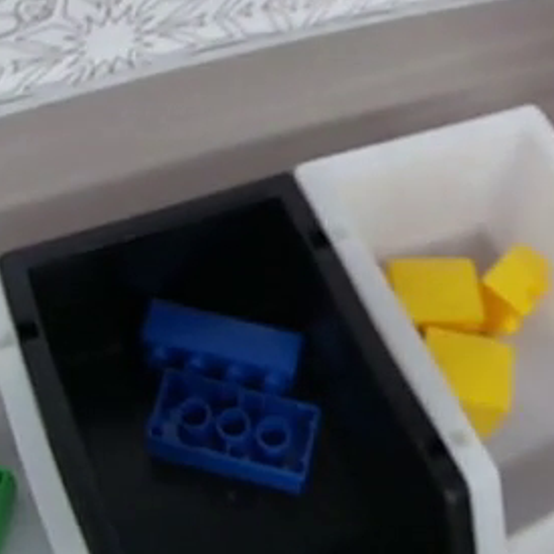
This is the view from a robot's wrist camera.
If the yellow brick at column 439, row 290 were shoved sideways into the blue lego at column 215, row 427, which side of the yellow brick at column 439, row 290 would take the hit, left or right, as the camera sees it?
Answer: Left.
Seen from the camera, does reaching the blue lego at column 215, row 427 from its right put the hand between the yellow brick at column 439, row 290 and the blue lego at column 215, row 427?
Answer: Yes.
